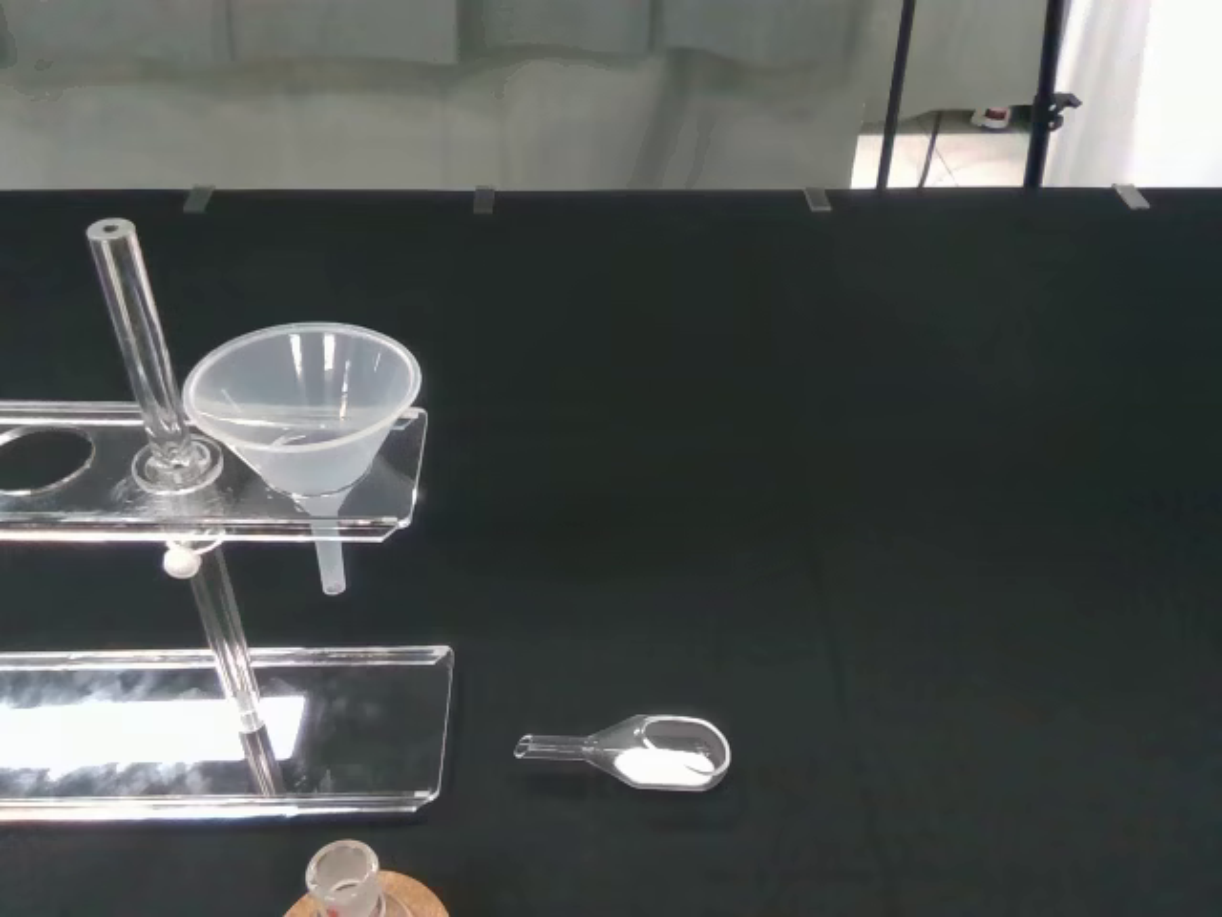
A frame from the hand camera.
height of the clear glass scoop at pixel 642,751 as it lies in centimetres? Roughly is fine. 2cm
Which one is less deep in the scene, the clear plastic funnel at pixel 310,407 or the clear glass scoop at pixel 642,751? the clear plastic funnel
